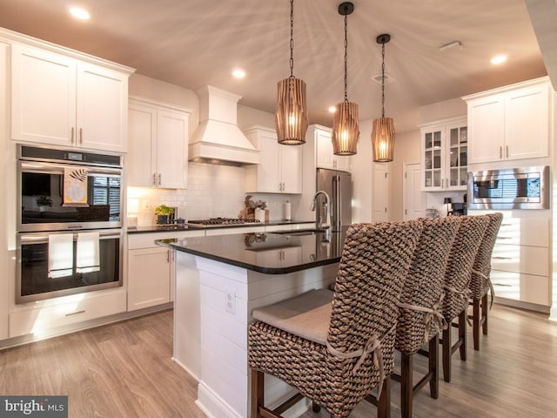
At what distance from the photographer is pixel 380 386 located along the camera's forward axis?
117 centimetres

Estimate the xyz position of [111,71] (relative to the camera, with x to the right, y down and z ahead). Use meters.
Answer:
(-1.65, -1.36, 2.93)

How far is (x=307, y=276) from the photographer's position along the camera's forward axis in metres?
1.73

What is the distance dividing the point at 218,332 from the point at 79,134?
91.8 inches

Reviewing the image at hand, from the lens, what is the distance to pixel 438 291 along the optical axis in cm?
156

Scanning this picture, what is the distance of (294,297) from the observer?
61.9 inches

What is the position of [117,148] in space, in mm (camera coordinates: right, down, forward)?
(-1616, -605, 2957)

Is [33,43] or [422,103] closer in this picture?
[33,43]

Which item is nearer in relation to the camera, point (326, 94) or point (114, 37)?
point (114, 37)

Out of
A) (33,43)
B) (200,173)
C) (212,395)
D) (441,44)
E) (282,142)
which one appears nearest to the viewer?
(212,395)

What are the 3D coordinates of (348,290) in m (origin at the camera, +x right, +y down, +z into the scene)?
(0.23, 0.27, 0.98)

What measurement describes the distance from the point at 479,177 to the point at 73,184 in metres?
4.51

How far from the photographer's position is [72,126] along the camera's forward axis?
2.70 metres

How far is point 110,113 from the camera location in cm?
293

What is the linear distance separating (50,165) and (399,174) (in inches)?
250

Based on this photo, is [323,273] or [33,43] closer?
[323,273]

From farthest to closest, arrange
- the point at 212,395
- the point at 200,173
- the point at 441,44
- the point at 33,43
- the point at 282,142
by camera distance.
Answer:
the point at 200,173 > the point at 441,44 > the point at 33,43 > the point at 282,142 > the point at 212,395

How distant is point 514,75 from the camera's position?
379 cm

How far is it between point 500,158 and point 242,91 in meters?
3.47

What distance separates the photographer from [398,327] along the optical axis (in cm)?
143

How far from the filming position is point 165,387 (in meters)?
1.89

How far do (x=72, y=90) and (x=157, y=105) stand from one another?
38.8 inches

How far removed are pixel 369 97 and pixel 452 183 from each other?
1.81 meters
